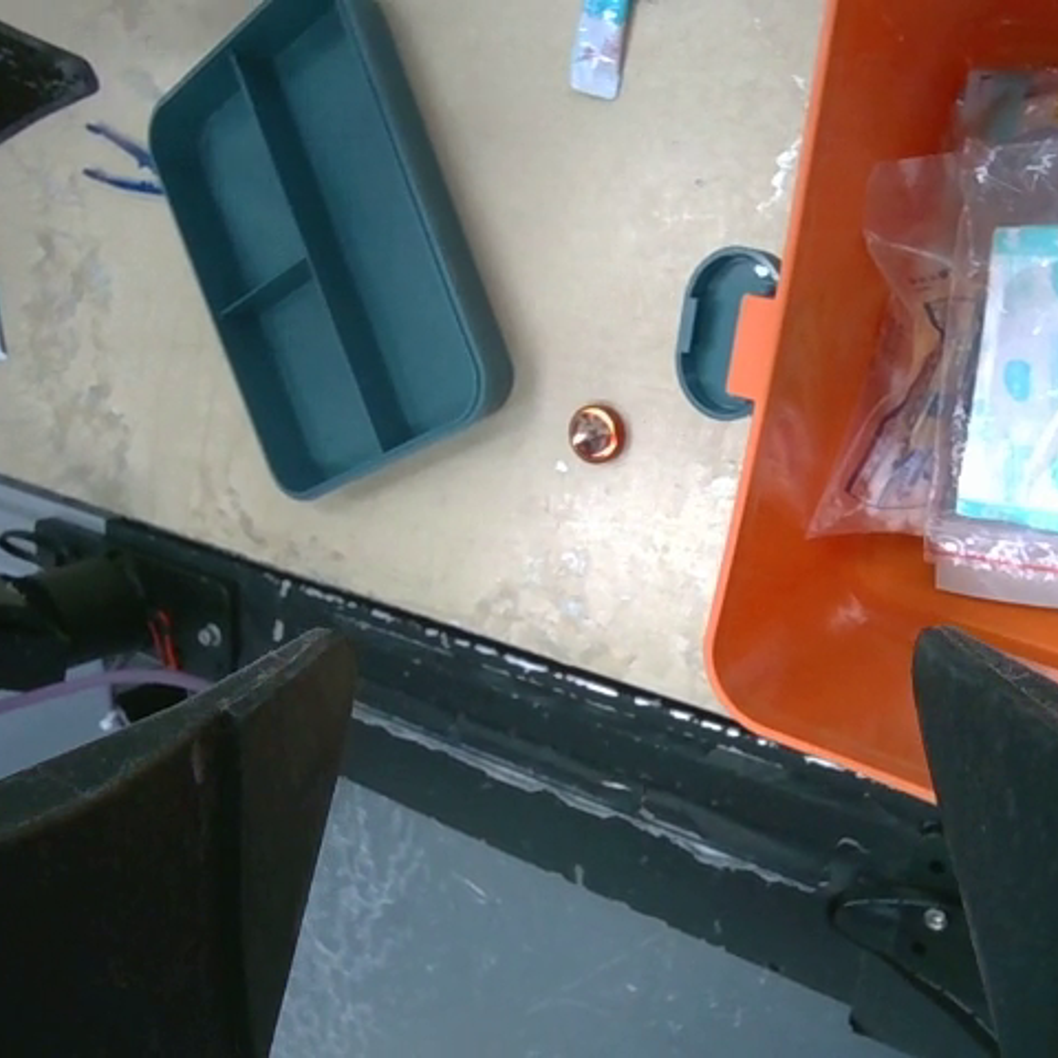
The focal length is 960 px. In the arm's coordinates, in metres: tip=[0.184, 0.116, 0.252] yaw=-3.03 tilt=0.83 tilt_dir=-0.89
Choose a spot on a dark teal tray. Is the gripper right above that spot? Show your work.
Dark teal tray: at (289, 142)
Spot straight below the gripper: (931, 482)
Error right in the image: about -0.331 m
Error up in the image: about 0.140 m
Image right, in the arm's axes = (cos(yaw), sin(yaw)) = (cos(-3.03), sin(-3.03)) = (-0.994, -0.111)
Image up, in the arm's axes = (-sin(yaw), cos(yaw)) = (0.111, -0.994)
Move = error right * image right + error up * image up = -0.331 * (-0.994, -0.111) + 0.140 * (0.111, -0.994) = (0.345, -0.102) m
Target = tip + move = (0.184, 0.116) + (0.345, -0.102) = (0.529, 0.014) m
Length of the move = sqrt(0.345^2 + (-0.102)^2) = 0.360 m
Lined up (within 0.02 m)? 0.360 >= 0.02, so no
